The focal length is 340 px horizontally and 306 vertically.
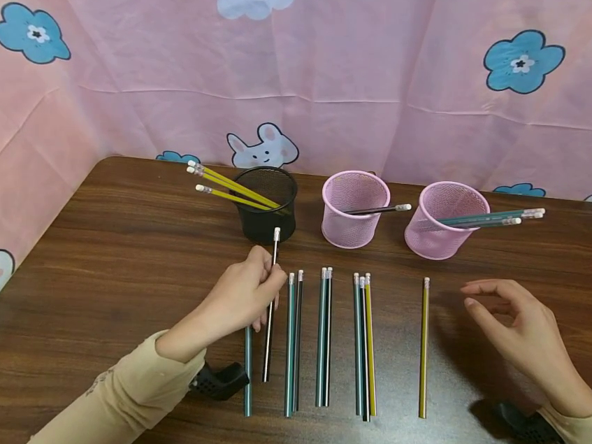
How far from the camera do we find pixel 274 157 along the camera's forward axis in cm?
57.9

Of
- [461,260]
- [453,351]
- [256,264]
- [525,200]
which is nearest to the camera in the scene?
[256,264]

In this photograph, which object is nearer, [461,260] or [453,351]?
[453,351]

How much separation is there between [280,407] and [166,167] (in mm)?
465

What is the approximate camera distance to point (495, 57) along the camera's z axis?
0.380 m

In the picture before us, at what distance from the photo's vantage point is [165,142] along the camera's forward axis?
23.37 inches

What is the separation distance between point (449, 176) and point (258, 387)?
44.8 centimetres

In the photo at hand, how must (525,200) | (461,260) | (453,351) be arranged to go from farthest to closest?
(525,200) → (461,260) → (453,351)

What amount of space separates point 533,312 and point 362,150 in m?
0.339

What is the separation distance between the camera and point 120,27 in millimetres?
425

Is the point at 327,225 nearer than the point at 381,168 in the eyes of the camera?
Yes

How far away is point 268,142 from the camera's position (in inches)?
21.75

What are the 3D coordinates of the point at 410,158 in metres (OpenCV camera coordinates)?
(0.183, -0.113, 0.527)

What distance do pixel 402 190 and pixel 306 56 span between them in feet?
0.971

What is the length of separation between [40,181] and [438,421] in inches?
24.62

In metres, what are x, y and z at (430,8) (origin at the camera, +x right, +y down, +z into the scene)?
(0.144, -0.253, 0.348)

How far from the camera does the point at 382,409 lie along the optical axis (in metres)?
0.370

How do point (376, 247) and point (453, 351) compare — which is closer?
point (453, 351)

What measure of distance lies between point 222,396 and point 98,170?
497 mm

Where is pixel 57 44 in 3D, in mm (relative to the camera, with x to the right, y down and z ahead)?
(-323, -268, 472)

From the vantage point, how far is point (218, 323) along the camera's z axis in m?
0.313

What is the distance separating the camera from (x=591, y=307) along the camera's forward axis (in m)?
0.433

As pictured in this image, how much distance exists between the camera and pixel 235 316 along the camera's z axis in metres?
0.320
